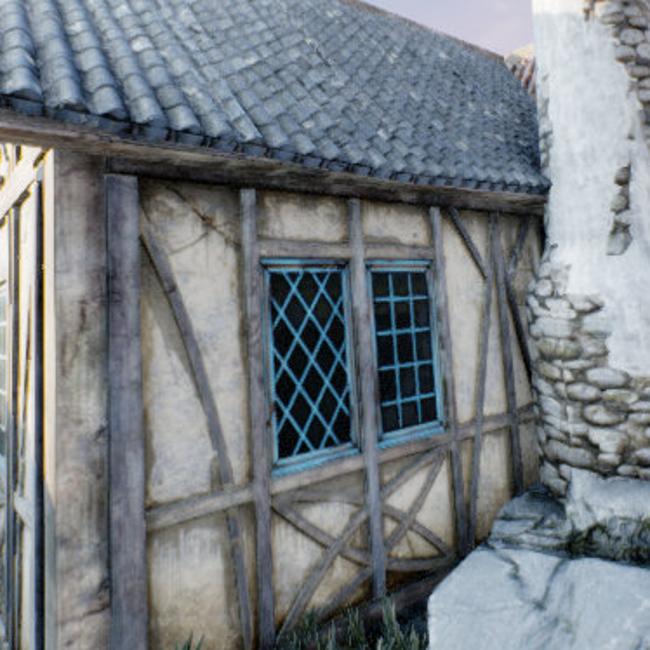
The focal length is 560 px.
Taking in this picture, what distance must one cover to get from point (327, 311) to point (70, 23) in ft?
7.68

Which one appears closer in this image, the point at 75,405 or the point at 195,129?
the point at 195,129

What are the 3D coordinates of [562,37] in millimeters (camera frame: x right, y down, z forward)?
(2100, -2546, 4514)

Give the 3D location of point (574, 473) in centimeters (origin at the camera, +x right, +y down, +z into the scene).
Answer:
(196, 113, 447)

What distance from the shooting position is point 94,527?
300 cm

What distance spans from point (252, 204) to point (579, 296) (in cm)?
269

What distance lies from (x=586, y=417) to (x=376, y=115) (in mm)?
2895

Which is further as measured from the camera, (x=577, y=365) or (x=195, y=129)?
(x=577, y=365)

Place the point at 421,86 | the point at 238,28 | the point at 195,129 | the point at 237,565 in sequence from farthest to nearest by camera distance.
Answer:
1. the point at 421,86
2. the point at 238,28
3. the point at 237,565
4. the point at 195,129

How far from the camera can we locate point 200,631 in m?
3.30

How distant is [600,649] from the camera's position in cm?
292

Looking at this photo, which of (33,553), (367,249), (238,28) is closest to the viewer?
(33,553)

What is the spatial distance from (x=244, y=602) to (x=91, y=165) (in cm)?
258

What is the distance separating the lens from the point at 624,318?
4.11 metres

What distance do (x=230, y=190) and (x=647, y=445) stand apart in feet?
11.4

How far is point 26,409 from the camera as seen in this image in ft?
11.4

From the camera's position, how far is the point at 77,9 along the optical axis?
124 inches

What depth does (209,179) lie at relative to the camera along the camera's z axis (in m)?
3.27

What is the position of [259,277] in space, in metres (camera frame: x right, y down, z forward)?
(-0.40, -0.32, 3.53)

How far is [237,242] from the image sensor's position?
3435mm

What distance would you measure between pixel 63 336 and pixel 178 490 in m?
1.04

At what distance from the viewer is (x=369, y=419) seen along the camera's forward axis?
13.1 ft

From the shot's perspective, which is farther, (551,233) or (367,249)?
(551,233)
